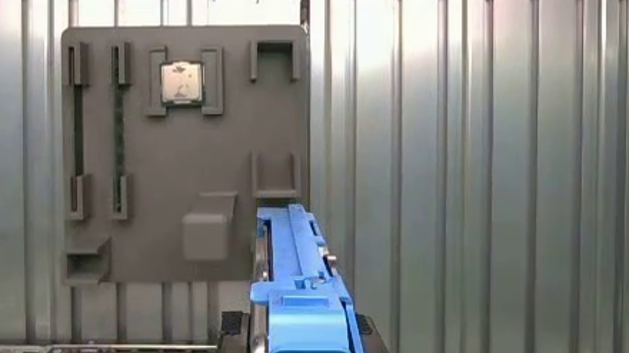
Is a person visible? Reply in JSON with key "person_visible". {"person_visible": false}
Hey, how wide's the grey fixture plate at (143, 196)? No need to be exact. Spell it out. two hundred one millimetres
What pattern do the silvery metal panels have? Vertical ridges
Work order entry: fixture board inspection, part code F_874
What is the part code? F_874
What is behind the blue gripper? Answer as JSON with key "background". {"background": "corrugated metal wall"}
